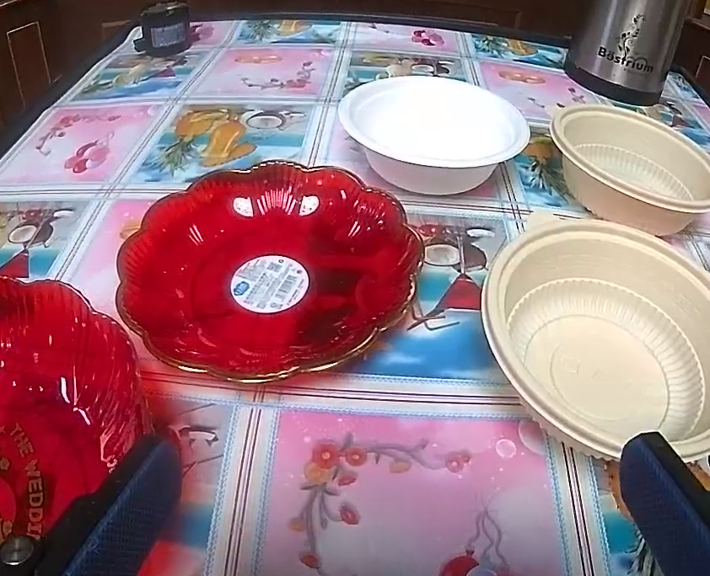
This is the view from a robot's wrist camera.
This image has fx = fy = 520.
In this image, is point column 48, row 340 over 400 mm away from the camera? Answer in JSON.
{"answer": false}

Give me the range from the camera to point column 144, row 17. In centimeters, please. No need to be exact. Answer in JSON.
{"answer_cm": 51}

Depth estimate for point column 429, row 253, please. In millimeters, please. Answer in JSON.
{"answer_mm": 308}

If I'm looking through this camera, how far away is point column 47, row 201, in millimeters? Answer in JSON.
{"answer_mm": 341}

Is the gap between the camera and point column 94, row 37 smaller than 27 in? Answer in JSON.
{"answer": false}

